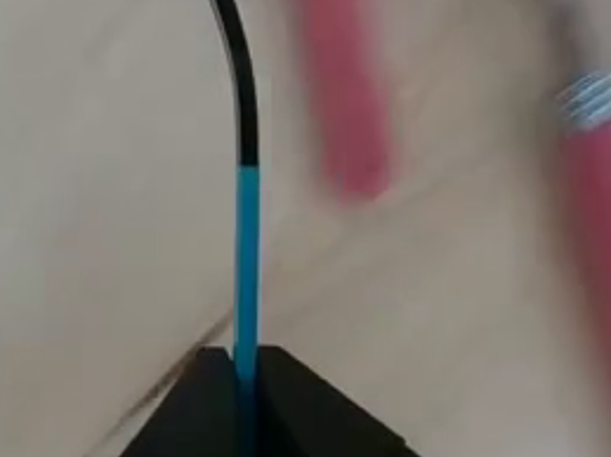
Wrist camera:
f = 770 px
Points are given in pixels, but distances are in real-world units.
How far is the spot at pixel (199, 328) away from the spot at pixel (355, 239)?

35 millimeters

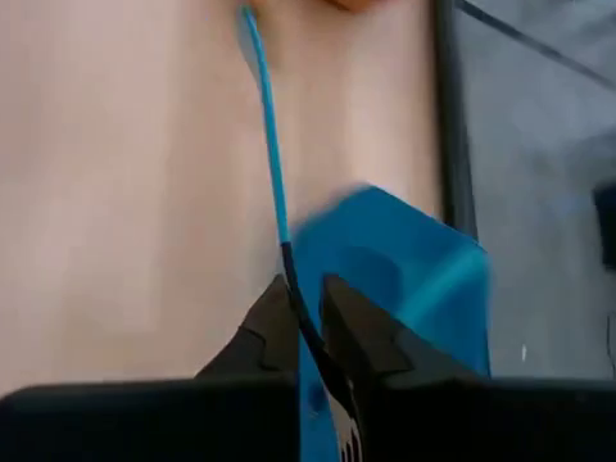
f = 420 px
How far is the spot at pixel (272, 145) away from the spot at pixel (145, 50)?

100 millimeters

